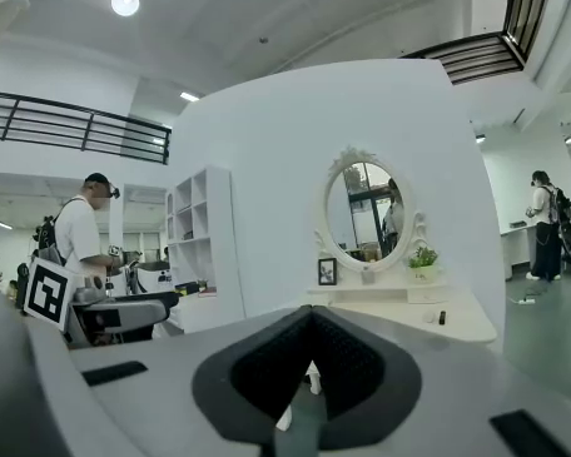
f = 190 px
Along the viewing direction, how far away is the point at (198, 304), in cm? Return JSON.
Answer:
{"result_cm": 148.8}
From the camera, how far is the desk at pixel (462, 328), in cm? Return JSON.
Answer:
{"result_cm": 43.3}
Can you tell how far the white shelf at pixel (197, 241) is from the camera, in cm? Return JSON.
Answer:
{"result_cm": 181.2}
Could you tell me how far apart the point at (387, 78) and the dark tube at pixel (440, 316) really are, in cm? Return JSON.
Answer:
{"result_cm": 140.1}
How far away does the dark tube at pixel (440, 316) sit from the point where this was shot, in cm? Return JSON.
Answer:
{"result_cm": 54.0}
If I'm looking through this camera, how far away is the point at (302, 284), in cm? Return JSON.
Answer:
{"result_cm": 129.9}
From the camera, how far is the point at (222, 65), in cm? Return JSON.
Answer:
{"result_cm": 412.5}
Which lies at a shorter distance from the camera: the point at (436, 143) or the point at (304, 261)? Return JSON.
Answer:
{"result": "point at (436, 143)"}
